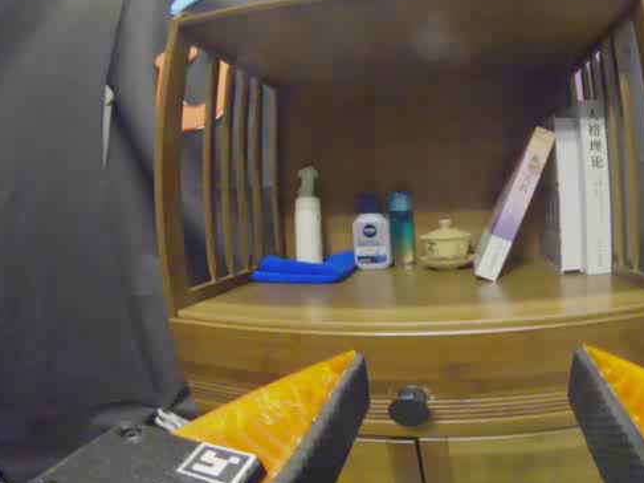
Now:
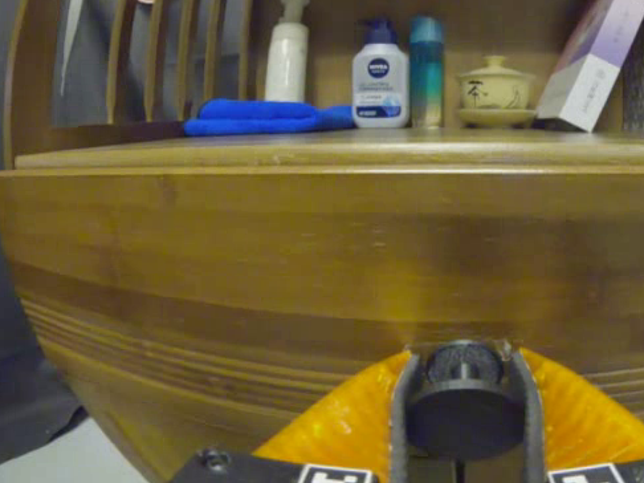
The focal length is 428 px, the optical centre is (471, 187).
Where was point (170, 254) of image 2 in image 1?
[295, 363]
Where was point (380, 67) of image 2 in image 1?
[371, 230]
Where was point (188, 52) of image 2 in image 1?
[246, 226]
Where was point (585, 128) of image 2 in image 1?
[492, 280]
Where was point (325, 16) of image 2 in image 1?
[329, 185]
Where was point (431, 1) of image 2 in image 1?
[401, 176]
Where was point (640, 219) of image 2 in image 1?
[470, 350]
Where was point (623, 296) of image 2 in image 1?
[469, 376]
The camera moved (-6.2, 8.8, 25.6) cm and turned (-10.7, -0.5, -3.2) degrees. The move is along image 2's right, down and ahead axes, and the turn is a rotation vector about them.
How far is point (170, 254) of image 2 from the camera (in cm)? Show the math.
In image 1: (295, 363)
Lens distortion: too large to triangulate
Depth by eye ≈ 13.1 cm
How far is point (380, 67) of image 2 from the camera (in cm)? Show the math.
In image 1: (371, 230)
Lens distortion: too large to triangulate
Depth by eye ≈ 42.8 cm
